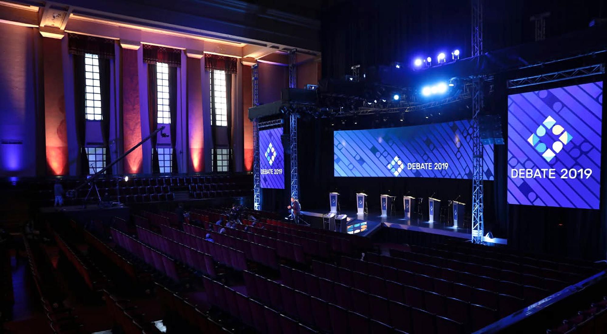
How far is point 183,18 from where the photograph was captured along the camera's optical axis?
15477 mm

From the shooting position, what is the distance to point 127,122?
674 inches

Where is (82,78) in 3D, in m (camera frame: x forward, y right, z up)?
(16.02, -9.01, 3.59)

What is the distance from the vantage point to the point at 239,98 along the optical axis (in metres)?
19.9

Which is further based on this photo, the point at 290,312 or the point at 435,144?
the point at 435,144

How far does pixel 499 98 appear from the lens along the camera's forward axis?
898 centimetres

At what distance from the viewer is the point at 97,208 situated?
1208 centimetres

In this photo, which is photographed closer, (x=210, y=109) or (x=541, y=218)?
(x=541, y=218)

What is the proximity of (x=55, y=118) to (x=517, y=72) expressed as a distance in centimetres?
1604

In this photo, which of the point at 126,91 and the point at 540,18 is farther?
the point at 126,91

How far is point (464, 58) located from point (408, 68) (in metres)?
2.11

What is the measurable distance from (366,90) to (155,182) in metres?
10.2

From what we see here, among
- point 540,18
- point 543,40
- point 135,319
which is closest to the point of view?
point 135,319

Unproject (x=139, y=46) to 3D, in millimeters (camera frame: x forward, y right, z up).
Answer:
(17234, -7170, 5269)

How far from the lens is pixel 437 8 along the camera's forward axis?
12375 millimetres

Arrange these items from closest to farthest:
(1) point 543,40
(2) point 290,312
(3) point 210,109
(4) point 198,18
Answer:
(2) point 290,312
(1) point 543,40
(4) point 198,18
(3) point 210,109

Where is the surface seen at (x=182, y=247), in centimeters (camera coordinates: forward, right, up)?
(740, -228, -152)

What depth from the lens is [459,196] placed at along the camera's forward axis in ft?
41.7

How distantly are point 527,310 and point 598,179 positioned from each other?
5.50 metres

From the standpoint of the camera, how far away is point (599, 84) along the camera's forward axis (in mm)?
7402

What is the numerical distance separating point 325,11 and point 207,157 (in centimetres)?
856

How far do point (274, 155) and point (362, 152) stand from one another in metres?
3.82

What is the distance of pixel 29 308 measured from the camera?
5.62 m
